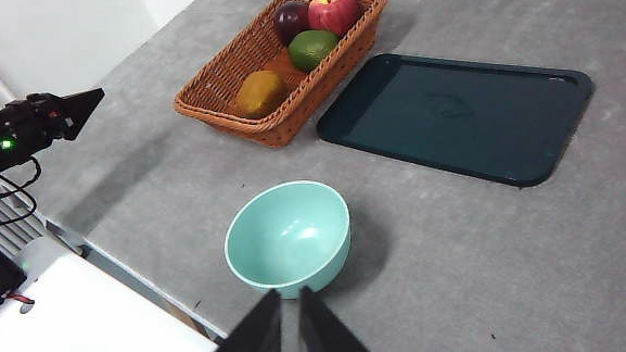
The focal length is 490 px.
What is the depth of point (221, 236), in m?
0.546
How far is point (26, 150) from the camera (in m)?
0.548
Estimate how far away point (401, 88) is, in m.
0.603
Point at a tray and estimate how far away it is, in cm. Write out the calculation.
Location: (455, 115)
Edge pixels: (327, 108), (574, 131)
Size in pixels = √((574 - 327)² + (131 - 108)²) = 248 px
True size ≈ 27.5 cm
Depth = focal length × true size / size in pixels = 490 × 27.5 / 248 = 54.3 cm
